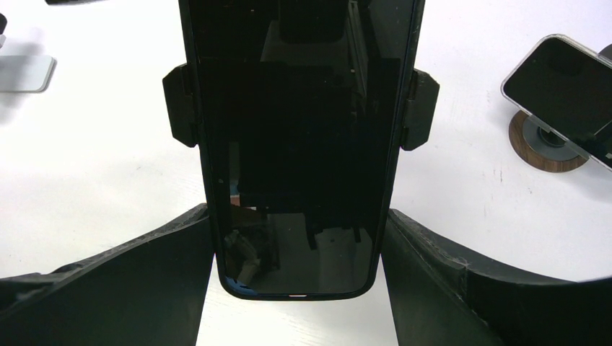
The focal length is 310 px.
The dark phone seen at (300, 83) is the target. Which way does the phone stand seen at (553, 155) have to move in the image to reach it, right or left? Left
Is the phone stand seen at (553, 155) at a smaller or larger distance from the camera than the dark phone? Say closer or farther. Farther
